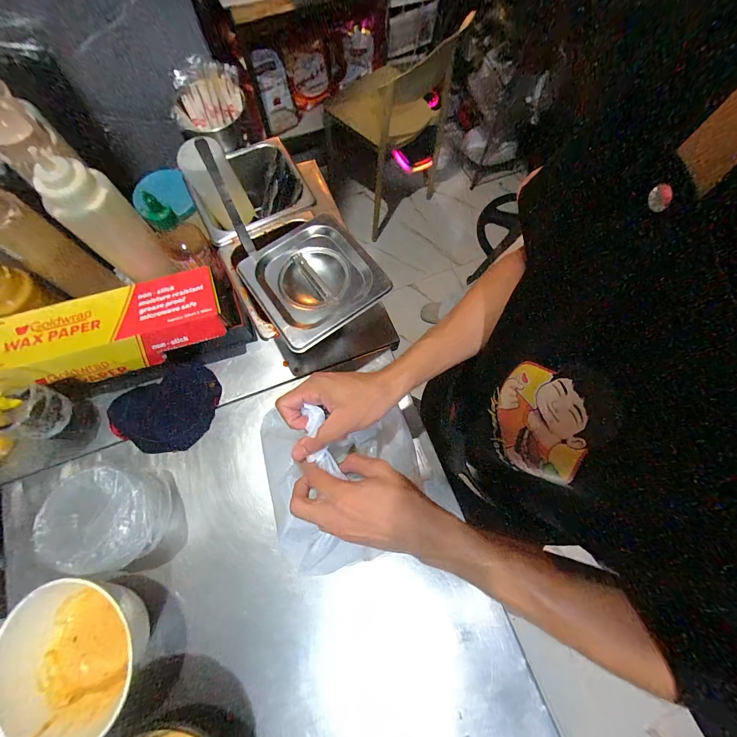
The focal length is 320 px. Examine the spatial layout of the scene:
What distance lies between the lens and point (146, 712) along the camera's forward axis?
0.399 metres

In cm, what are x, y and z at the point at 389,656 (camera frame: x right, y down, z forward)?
(2.9, 39.4, 44.4)

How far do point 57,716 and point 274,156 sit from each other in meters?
0.805

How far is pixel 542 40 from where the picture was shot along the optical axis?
1.145 meters

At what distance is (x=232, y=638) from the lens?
0.466m

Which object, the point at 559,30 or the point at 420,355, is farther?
the point at 559,30

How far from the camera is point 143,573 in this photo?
0.461m

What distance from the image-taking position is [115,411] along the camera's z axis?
1.796 feet

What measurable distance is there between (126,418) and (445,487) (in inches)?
21.18

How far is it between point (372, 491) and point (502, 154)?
1.883m

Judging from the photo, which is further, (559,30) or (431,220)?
(431,220)

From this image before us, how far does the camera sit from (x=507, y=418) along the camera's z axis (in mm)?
333

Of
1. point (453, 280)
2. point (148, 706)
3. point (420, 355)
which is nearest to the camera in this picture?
point (420, 355)

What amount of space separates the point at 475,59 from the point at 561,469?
5.735 feet

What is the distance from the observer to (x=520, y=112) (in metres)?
1.472

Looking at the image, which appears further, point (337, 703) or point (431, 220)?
point (431, 220)

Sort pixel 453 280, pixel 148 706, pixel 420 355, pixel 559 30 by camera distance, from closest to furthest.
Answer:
pixel 420 355 < pixel 148 706 < pixel 559 30 < pixel 453 280

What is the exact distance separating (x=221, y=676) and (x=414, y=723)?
10.42 inches

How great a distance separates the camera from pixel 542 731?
0.438 metres

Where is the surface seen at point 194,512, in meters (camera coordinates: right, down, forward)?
(-0.271, 0.223, 0.505)

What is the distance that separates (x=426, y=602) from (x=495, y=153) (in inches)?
73.99

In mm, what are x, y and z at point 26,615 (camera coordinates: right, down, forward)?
(-429, 310, 407)

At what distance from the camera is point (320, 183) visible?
711mm
